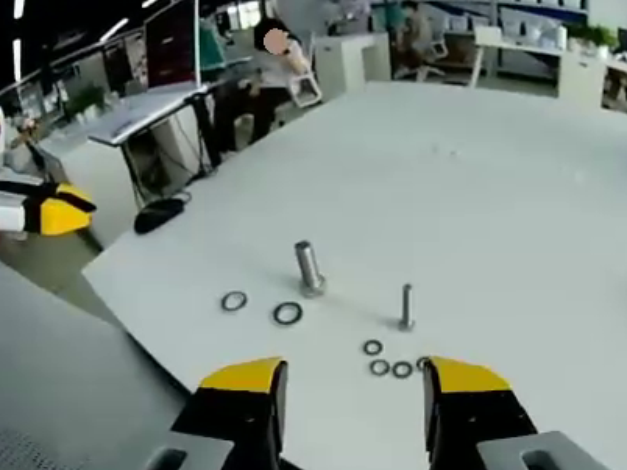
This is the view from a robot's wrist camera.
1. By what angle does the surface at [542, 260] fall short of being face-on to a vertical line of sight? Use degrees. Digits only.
0
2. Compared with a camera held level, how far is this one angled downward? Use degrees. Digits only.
36
